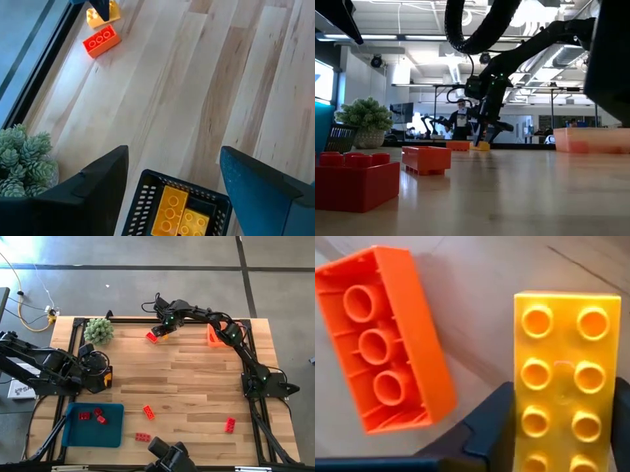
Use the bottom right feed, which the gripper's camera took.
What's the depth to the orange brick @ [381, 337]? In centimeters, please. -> Approximately 10.9 centimeters.
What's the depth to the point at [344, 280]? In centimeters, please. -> Approximately 11.5 centimeters.
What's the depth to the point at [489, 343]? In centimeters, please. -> Approximately 11.9 centimeters.
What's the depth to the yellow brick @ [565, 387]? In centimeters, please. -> Approximately 8.7 centimeters.
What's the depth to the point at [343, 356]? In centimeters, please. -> Approximately 11.7 centimeters.
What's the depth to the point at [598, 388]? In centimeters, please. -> Approximately 8.2 centimeters.
